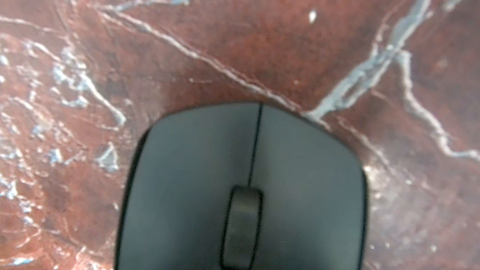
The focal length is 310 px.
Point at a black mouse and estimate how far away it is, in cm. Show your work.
Position in the image: (242, 238)
Edge pixels: (117, 245), (361, 256)
Span in the image = sqrt((361 - 117)^2 + (256 - 245)^2) = 244 px
Real span ≈ 5.5 cm
Distance = focal length * real span / span in the image = 310 * 5.5 / 244 = 7.0 cm
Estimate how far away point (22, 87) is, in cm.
8.6
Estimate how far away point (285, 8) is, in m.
0.069
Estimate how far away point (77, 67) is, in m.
0.081
